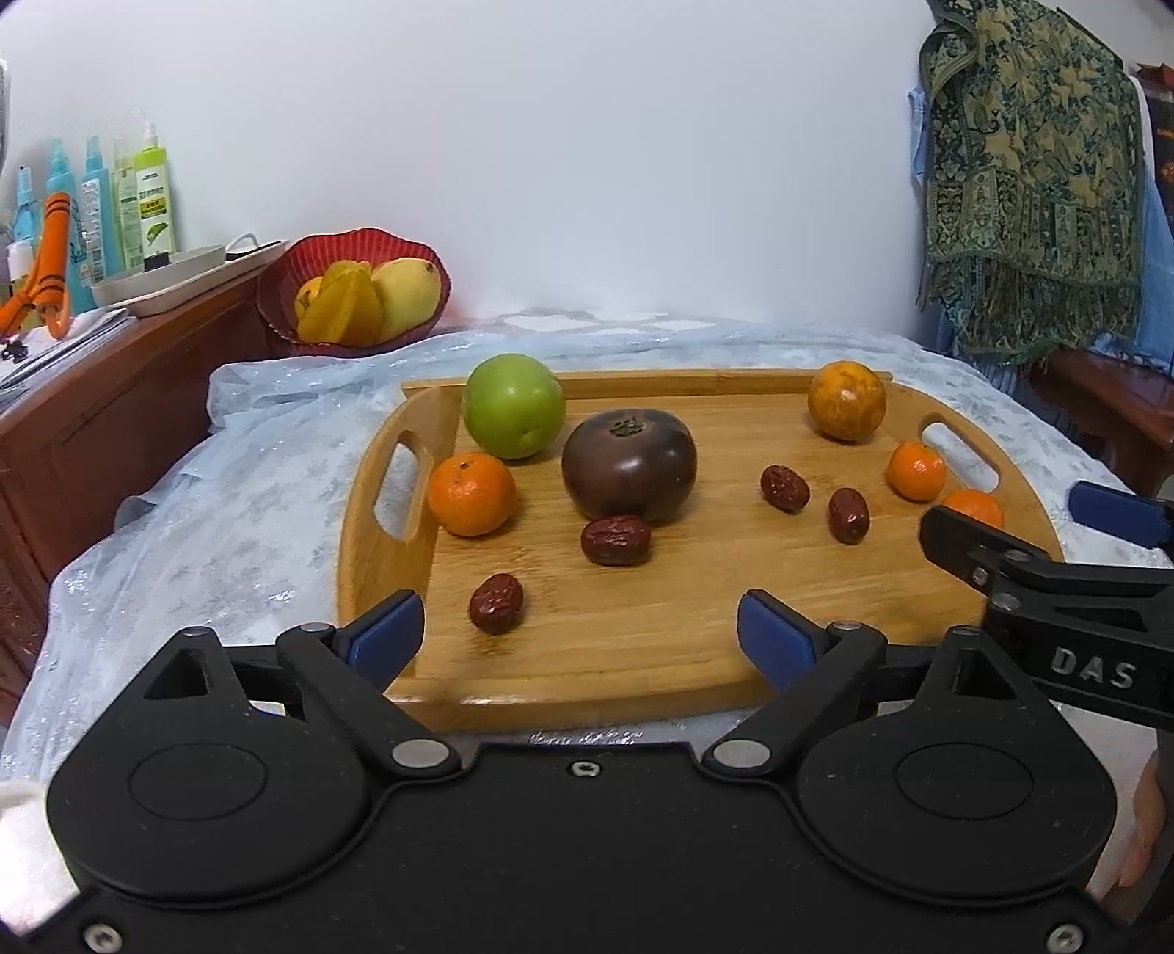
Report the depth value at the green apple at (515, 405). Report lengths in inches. 11.3in
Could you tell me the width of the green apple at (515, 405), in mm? 56mm
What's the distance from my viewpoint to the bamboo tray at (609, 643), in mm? 207mm
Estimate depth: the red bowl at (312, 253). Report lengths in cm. 57.9cm
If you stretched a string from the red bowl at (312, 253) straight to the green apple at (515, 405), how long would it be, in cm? 47.4cm
